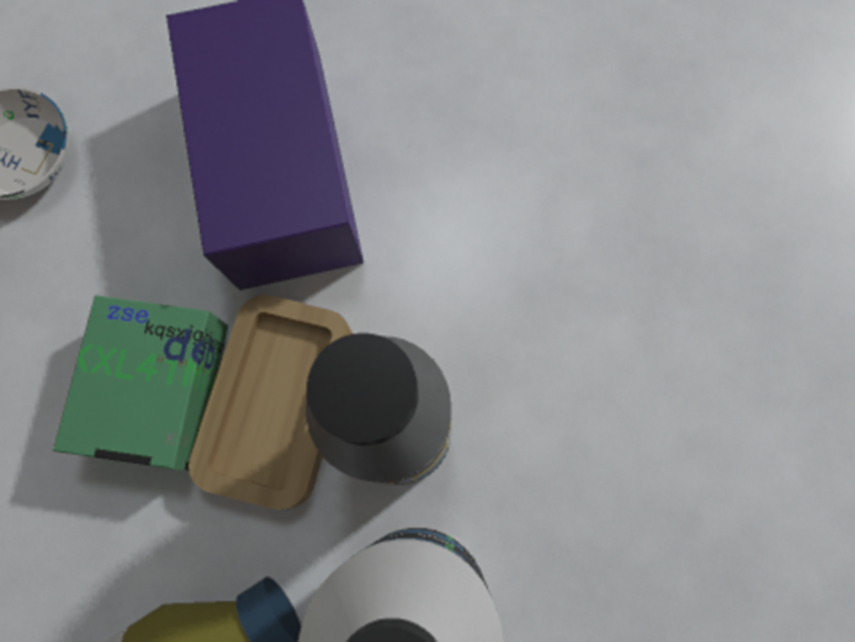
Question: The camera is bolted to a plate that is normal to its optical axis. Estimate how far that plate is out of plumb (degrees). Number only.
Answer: 76

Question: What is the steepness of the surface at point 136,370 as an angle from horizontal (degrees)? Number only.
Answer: 0

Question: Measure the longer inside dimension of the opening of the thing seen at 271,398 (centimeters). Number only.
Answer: 7.7

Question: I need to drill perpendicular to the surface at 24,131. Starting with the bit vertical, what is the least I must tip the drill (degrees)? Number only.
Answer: 0

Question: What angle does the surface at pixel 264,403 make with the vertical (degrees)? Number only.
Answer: 90

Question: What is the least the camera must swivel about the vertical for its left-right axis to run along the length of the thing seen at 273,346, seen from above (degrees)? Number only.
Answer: 76

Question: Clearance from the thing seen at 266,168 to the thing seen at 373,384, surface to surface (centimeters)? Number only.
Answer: 6.3

